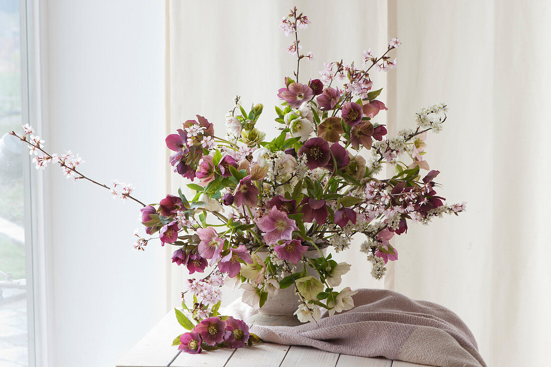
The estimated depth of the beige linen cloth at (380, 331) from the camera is 134 centimetres.
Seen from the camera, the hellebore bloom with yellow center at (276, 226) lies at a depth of 124 centimetres.
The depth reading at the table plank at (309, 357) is 131 centimetres.
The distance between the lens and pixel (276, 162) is 125 centimetres.
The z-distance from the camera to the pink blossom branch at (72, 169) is 130 centimetres.
